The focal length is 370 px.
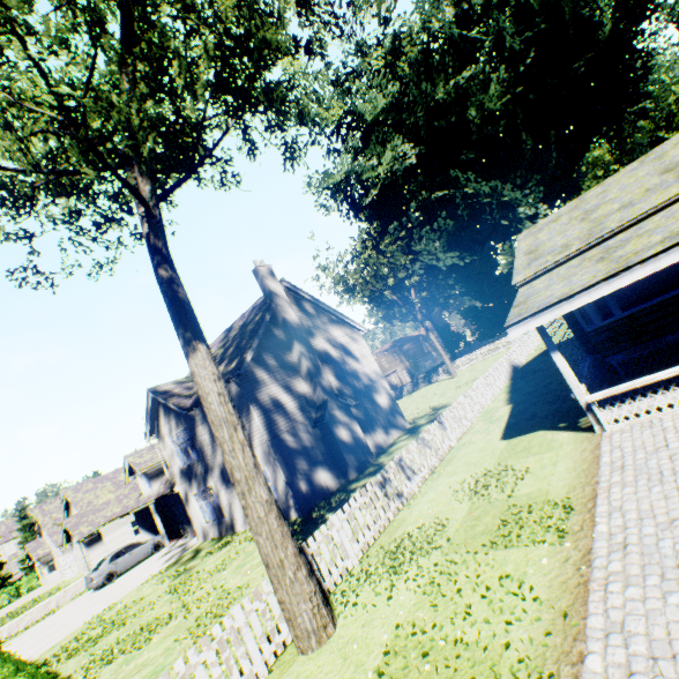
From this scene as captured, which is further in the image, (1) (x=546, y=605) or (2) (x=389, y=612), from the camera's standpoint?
(2) (x=389, y=612)

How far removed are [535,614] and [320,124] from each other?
41.6 meters

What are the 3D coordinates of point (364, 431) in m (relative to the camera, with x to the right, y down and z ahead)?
(1.40, 5.17, 21.11)

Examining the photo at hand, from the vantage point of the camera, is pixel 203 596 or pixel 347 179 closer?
pixel 203 596

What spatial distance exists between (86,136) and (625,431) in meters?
13.4

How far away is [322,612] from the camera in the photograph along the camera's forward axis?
7.17m

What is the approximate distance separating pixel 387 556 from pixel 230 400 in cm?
524

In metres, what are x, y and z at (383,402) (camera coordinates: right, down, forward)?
(2.81, 3.94, 23.49)

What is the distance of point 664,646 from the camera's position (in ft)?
12.9

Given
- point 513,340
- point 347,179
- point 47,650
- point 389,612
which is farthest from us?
point 513,340

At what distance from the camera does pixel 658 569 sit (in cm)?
481

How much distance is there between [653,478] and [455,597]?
4.11 m

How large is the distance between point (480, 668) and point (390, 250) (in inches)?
1346

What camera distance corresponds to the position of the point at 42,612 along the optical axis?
2527cm

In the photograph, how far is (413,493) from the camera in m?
12.0

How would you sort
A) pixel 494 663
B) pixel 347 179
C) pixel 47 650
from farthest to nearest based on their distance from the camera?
pixel 347 179
pixel 47 650
pixel 494 663

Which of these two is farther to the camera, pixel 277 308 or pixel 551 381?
pixel 277 308

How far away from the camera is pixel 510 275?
5415cm

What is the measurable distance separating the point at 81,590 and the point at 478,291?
53.8 m

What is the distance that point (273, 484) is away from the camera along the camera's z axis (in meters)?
17.1

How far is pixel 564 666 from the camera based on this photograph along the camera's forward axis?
427 centimetres

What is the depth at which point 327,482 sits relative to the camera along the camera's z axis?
58.5 feet

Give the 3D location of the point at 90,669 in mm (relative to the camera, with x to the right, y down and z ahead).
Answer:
(-7628, 10079, 11778)
